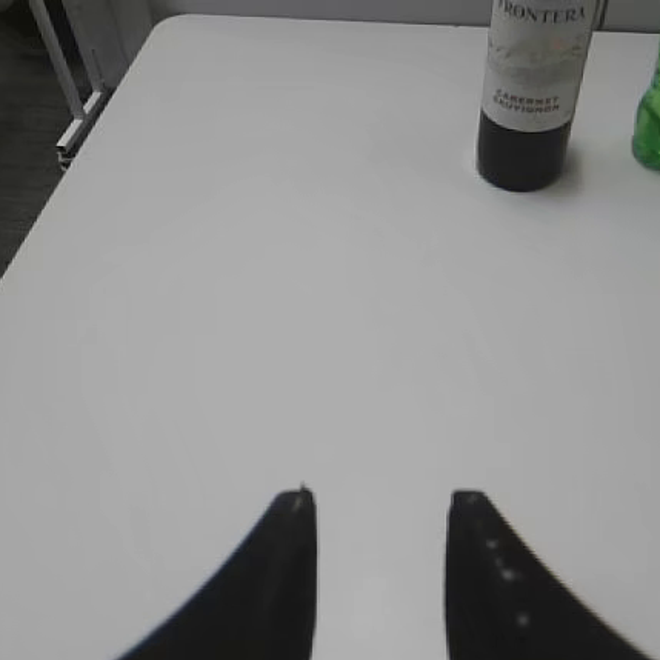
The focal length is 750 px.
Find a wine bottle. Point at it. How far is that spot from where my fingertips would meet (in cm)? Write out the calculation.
Where the fingertips would meet: at (380, 551), depth ≈ 12.0 cm
Wine bottle: at (533, 93), depth ≈ 45.2 cm
Ahead = object depth − fingertip depth = 45.2 − 12.0 = 33.2 cm
Right of the fingertips ≈ 9.7 cm
Down from the fingertips ≈ -18.4 cm
Distance = √(ahead² + right² + down²) = √(33.2² + 9.7² + (-18.4)²) = 39.2 cm
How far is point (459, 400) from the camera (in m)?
0.41
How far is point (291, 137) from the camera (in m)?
0.58
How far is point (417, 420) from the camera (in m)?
0.41
